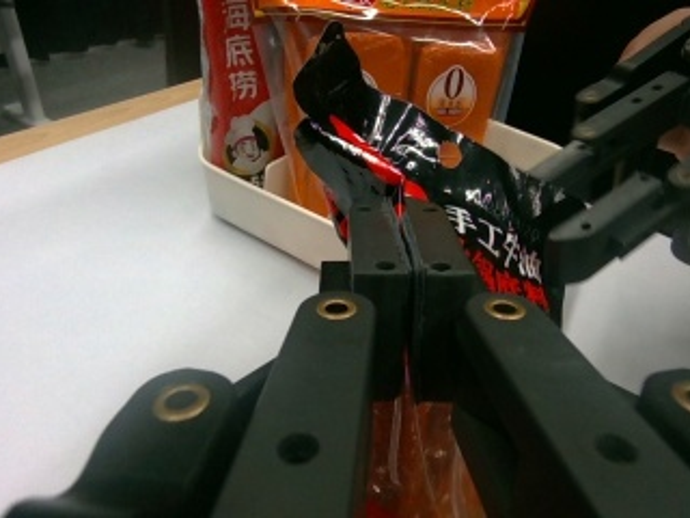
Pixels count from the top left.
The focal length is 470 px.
The z-distance from the camera to the white tray @ (261,212) is 312mm.
In the depth comparison of pixel (311,329) and pixel (639,344), the closer one is pixel (311,329).
The z-distance from the camera to pixel (251,29) is 279mm.
Measured from the camera, pixel (42,29) is 1911mm away.
